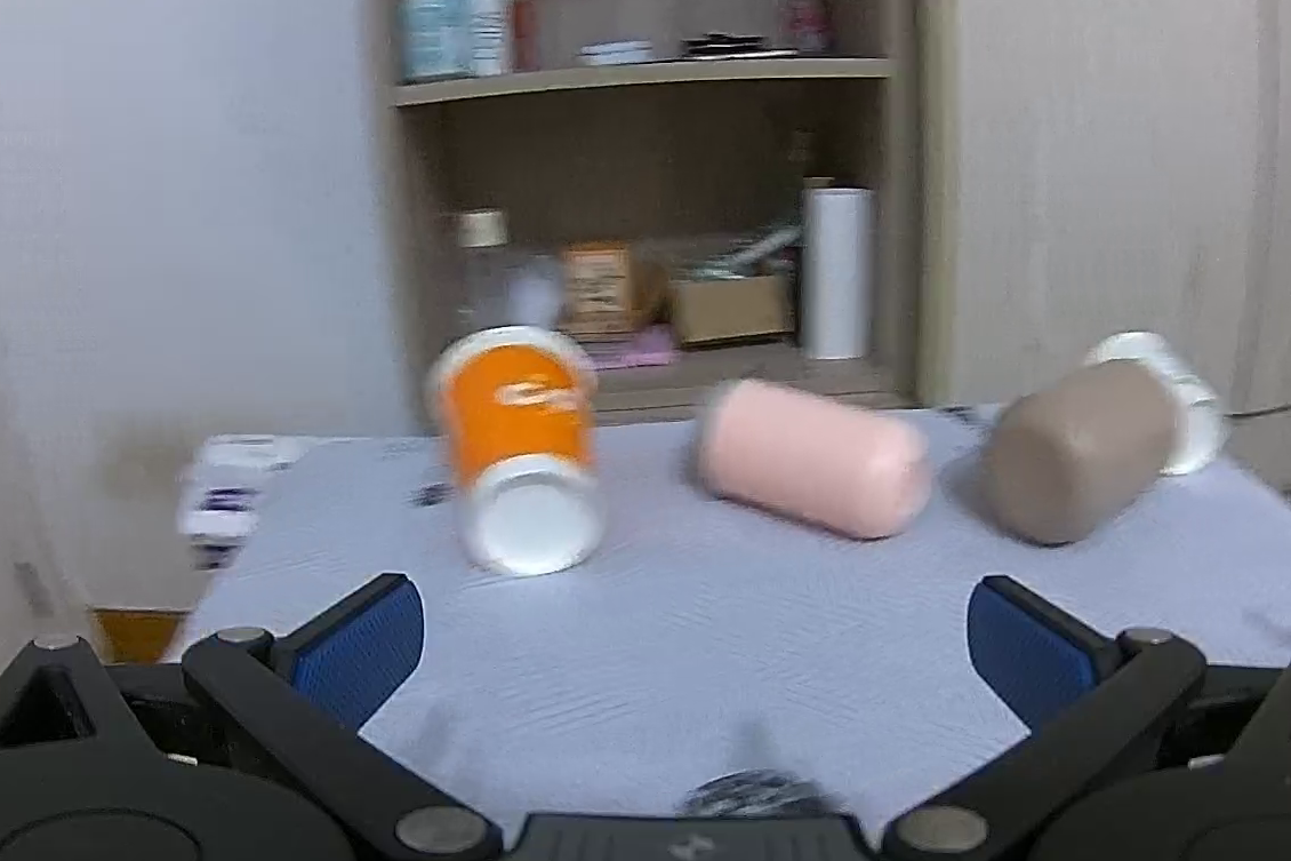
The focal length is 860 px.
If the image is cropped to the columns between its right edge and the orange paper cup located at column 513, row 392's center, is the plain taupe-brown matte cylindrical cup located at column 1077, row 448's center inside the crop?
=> yes
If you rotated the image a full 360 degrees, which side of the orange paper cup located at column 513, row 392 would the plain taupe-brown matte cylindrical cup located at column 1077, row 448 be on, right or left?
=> right
